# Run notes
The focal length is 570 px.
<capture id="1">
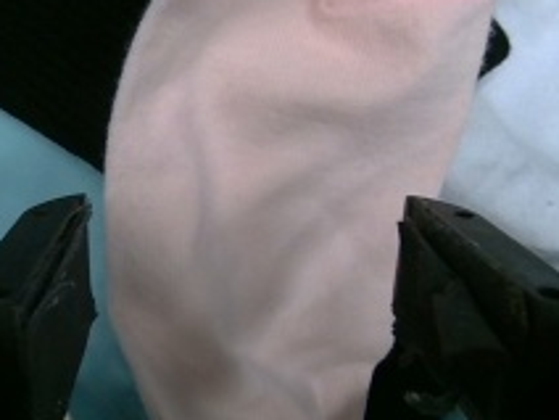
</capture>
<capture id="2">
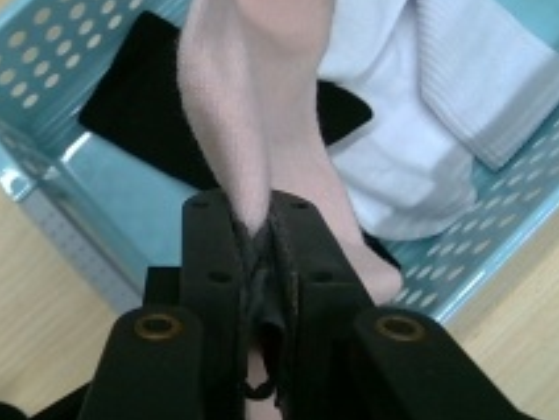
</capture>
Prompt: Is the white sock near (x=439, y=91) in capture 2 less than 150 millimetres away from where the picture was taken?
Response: No

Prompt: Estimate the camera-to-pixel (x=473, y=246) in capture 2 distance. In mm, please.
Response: 249 millimetres

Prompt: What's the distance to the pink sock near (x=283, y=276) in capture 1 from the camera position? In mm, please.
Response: 132 millimetres

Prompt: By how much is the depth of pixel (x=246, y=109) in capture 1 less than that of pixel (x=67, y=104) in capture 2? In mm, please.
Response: 180 millimetres

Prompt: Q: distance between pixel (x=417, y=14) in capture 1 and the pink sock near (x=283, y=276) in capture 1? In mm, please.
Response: 61 millimetres

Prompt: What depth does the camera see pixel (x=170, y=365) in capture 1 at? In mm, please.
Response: 97 millimetres

